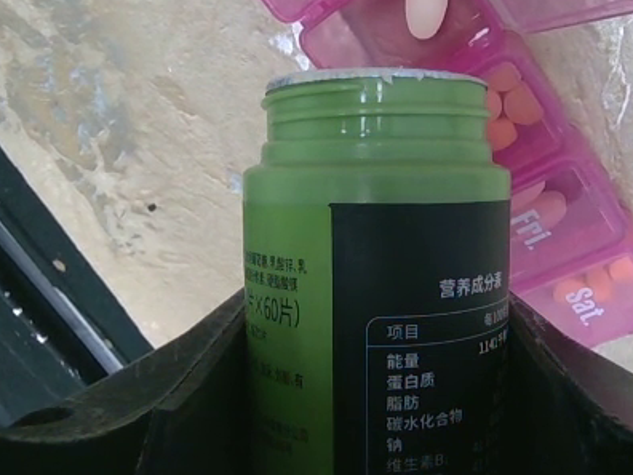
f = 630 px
Check whether the distance from the camera to the surface at (286, 408) exceeds 20 centimeters. True or false? false
The surface at (539, 423) or the surface at (194, 202), farther from camera? surface at (194, 202)
How far is the surface at (96, 183) from the surface at (286, 408) (cm)? Number only. 13
If I'm looking through this camera, how far away is the surface at (230, 323) (cm)? Number only. 12
Estimate how far from the lens the surface at (322, 51) is. Report lengths in cm. Number only. 15
Report the depth value at the surface at (96, 183). Report lengths in cm. Number only. 21
